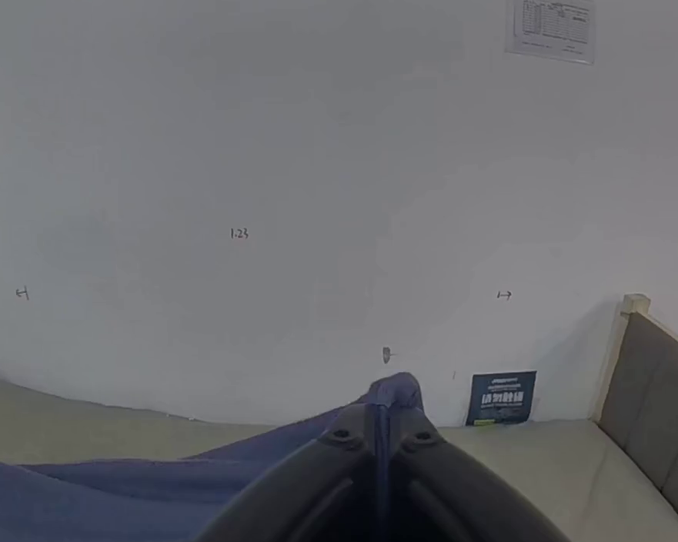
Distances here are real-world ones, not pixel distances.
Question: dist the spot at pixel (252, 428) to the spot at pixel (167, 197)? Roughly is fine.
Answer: ~570 mm

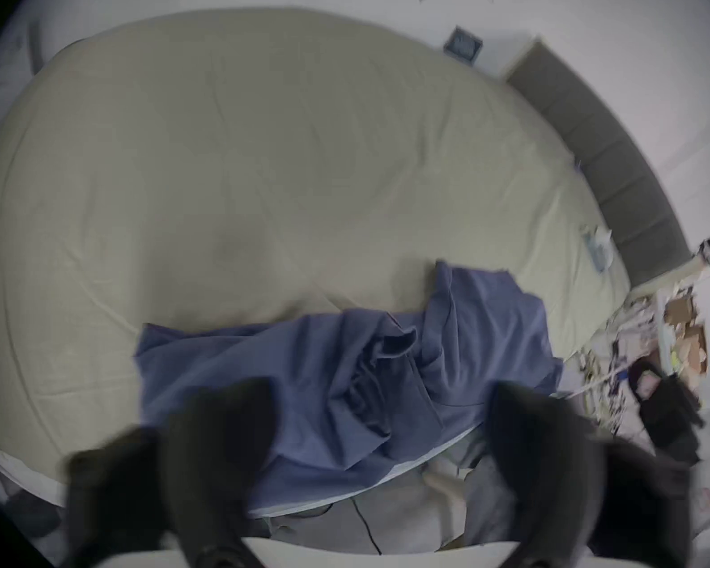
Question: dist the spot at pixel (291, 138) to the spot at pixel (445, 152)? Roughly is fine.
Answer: ~250 mm

